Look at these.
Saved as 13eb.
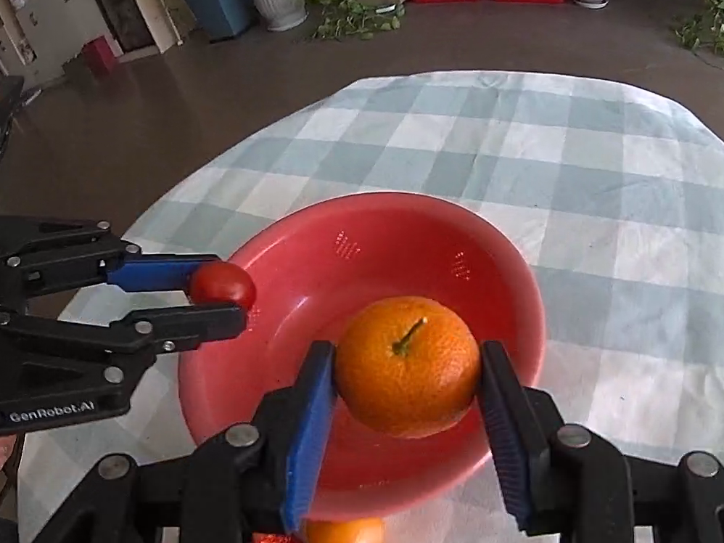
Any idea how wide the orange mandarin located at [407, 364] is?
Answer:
1.4 inches
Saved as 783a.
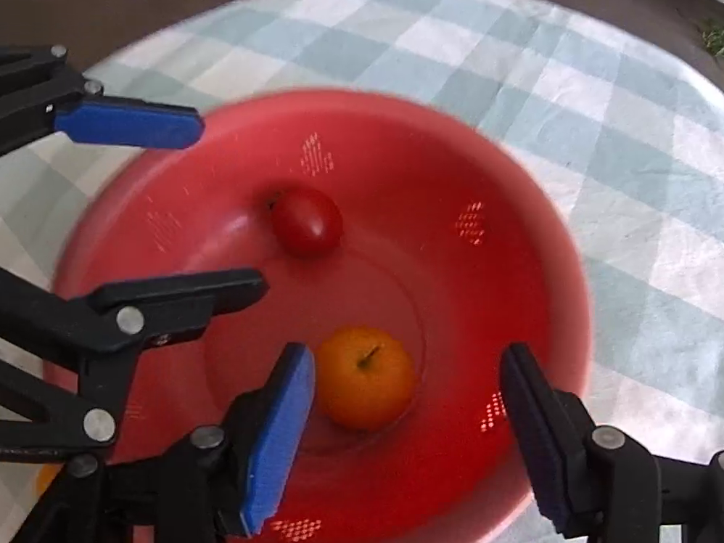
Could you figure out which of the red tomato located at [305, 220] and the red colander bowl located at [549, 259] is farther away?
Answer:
the red tomato
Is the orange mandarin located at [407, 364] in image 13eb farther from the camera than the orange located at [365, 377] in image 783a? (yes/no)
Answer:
no
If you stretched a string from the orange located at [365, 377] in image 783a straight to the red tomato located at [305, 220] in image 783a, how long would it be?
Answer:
3.1 inches
